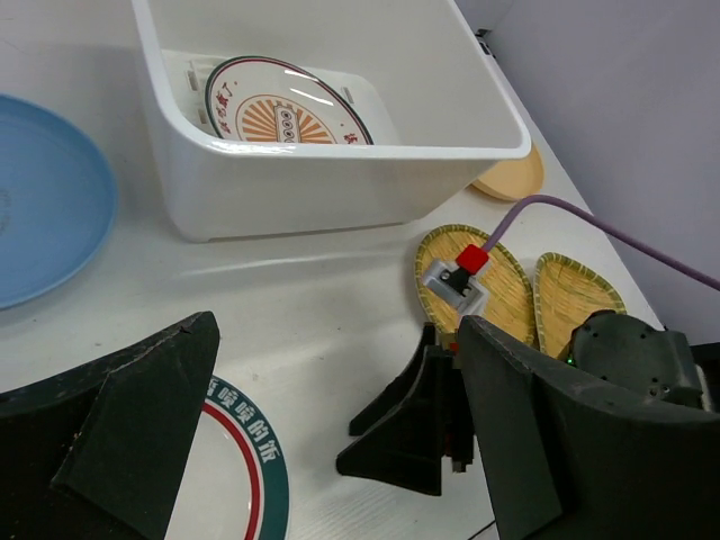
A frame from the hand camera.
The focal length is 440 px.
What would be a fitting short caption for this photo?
Robot grippers among assorted plates

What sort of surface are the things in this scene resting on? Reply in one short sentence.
They are resting on a flat white surface.

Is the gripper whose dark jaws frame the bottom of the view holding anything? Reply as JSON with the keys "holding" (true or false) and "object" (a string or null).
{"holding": false, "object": null}

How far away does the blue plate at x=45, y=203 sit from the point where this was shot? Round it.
36 cm

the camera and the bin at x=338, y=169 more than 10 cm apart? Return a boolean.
true

